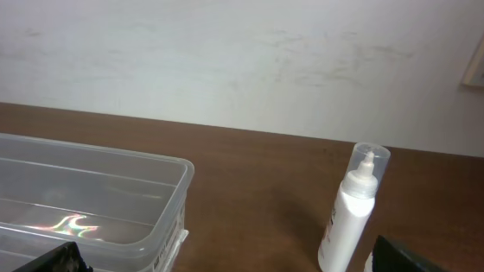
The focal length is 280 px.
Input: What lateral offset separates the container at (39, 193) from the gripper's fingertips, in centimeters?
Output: For the container at (39, 193): 23.4 cm left.
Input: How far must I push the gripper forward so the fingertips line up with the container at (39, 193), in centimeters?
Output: It's 23.7 cm.
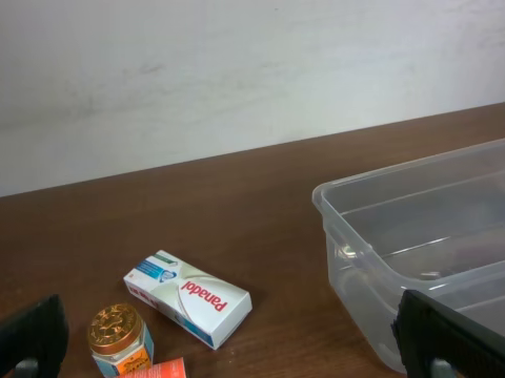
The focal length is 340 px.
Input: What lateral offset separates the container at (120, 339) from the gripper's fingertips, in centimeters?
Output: For the container at (120, 339): 8.0 cm left.
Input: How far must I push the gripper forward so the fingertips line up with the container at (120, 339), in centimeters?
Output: It's 9.7 cm.
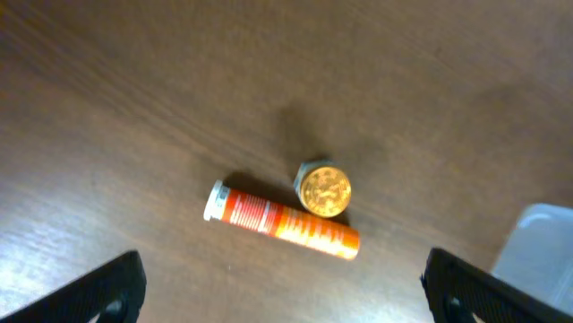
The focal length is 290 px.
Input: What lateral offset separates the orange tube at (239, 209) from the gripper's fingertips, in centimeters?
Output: For the orange tube at (239, 209): 4.0 cm left.
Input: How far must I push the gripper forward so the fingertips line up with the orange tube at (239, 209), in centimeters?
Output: It's 13.1 cm.
